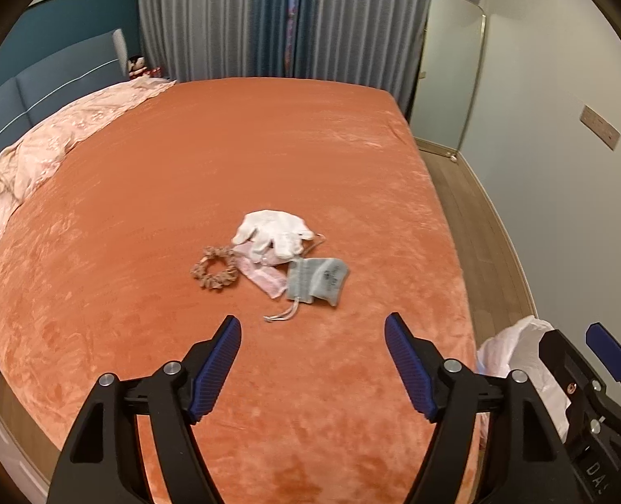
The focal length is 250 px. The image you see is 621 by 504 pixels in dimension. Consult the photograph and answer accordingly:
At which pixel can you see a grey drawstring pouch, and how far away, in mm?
(321, 279), 338 mm

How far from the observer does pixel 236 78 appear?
118.6 cm

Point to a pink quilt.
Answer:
(59,145)

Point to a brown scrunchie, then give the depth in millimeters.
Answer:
[214, 268], 362 millimeters

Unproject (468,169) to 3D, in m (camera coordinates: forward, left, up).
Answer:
(1.554, -1.197, 0.623)

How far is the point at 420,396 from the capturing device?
0.228 feet

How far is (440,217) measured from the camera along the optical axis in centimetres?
48.3

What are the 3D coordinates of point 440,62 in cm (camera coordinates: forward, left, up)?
(126.7, -97.2, 141.3)

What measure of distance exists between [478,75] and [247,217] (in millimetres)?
2095

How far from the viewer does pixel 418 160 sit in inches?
24.76

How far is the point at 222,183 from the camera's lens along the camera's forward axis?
1.627ft

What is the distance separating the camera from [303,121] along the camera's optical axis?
728mm

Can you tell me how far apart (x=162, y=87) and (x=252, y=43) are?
2.426 ft

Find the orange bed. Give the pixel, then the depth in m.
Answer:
[270,149], 0.595 m

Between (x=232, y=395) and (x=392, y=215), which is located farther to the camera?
(x=392, y=215)

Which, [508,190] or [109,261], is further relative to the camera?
[508,190]

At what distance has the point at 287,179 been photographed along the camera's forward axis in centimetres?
51.2

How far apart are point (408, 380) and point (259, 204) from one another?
1.377 ft

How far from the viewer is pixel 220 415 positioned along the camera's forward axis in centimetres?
22.8

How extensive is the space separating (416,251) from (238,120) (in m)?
0.683

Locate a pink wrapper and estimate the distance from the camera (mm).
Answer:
[264, 277], 350 mm

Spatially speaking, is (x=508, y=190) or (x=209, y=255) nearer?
(x=209, y=255)

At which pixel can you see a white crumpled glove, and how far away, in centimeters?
[276, 232], 39.0 centimeters
